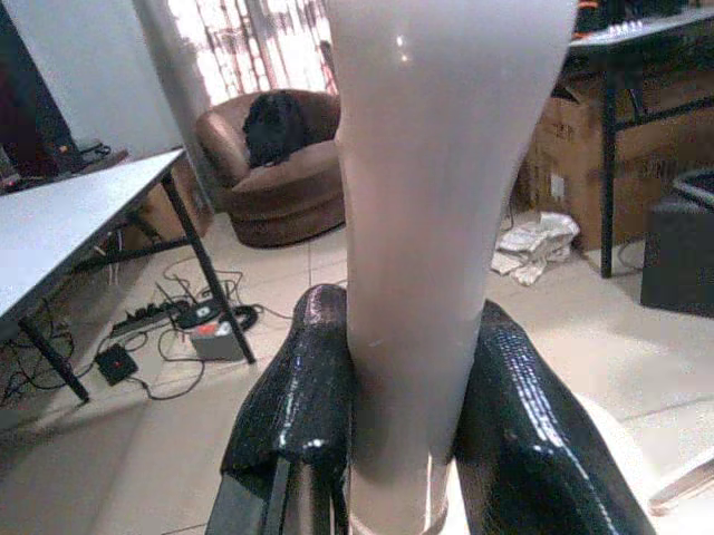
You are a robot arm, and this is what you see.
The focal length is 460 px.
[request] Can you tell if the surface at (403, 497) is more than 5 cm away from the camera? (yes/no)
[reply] yes
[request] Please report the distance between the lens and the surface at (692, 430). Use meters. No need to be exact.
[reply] 0.86 m
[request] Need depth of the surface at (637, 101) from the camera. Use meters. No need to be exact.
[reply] 1.09 m
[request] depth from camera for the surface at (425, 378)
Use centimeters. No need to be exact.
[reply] 7 cm
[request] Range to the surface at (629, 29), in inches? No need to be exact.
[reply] 42 in
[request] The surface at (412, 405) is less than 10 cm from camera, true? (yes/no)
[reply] yes
